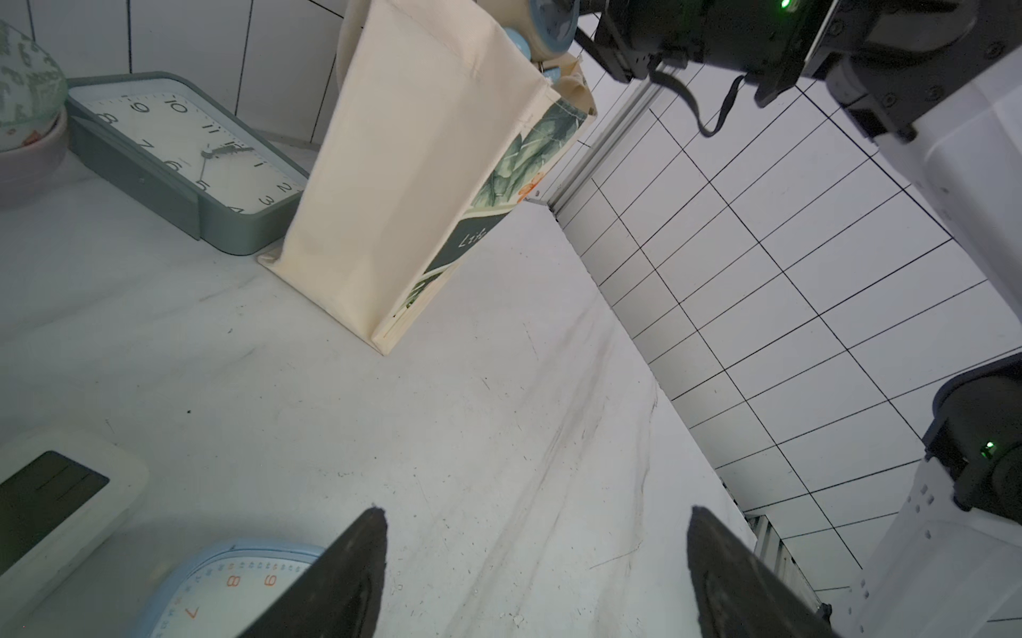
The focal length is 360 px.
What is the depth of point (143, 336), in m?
0.237
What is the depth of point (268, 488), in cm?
23.5
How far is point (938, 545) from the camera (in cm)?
25.5
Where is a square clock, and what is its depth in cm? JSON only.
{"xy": [154, 134], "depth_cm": 27.7}
